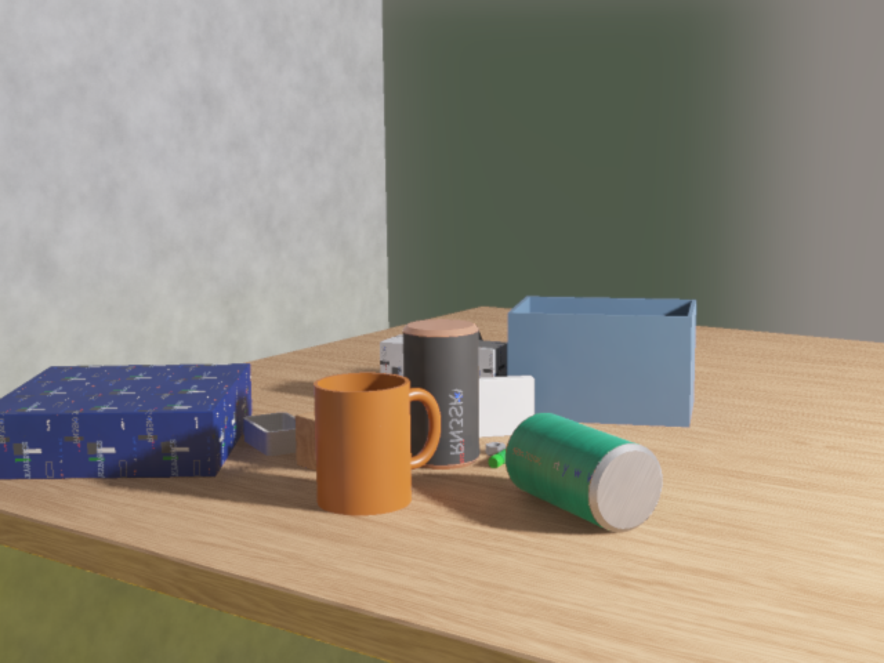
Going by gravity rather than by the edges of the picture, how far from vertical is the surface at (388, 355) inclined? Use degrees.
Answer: 0
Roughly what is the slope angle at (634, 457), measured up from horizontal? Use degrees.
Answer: 88
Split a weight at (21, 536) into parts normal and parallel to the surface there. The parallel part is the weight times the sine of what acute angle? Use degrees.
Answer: 90
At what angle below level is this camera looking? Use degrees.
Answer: 10
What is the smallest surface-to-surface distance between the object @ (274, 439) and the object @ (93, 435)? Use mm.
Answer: 5
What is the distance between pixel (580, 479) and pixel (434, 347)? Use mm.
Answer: 212
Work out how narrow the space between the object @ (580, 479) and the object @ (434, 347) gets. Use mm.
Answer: 88
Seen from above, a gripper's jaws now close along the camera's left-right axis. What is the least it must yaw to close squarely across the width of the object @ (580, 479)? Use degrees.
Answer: 29
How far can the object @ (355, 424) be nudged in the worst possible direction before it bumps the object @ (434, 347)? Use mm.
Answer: 38
